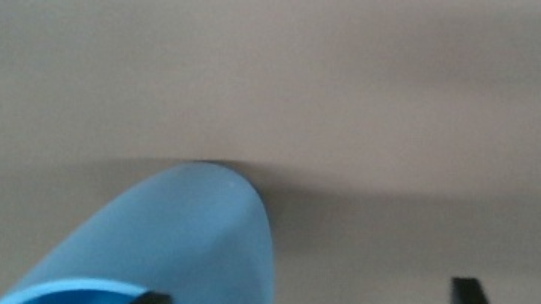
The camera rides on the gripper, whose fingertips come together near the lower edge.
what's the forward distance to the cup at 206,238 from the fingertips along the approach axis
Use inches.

About 0.5 inches.

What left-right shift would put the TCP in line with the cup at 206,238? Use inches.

1.3 inches left.

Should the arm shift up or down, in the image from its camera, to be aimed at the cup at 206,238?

Up.

